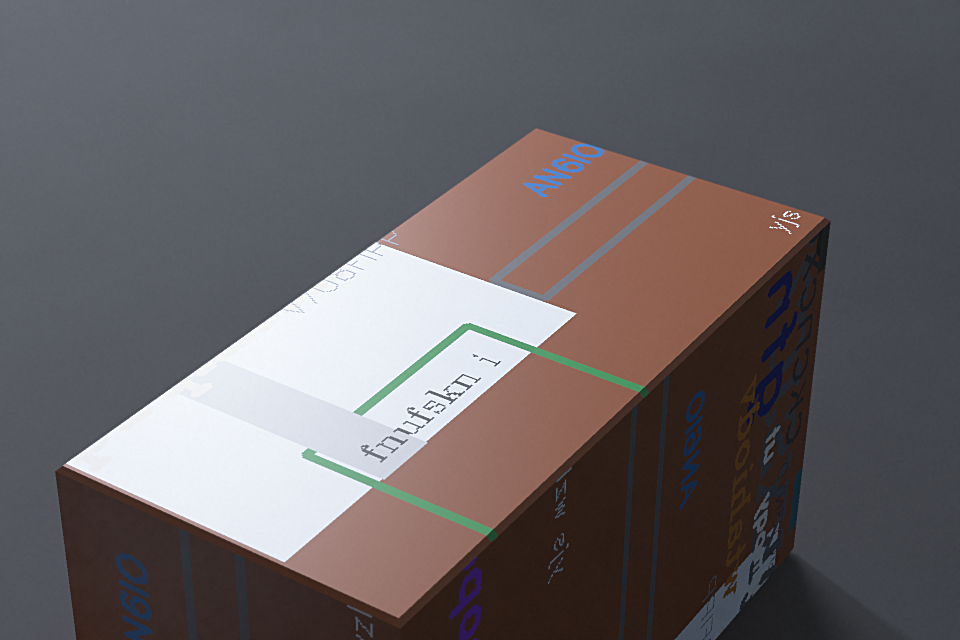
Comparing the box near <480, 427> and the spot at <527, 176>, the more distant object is the spot at <527, 176>.
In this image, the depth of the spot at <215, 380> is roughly 30.7 cm.
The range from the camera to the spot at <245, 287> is 46.4 cm.
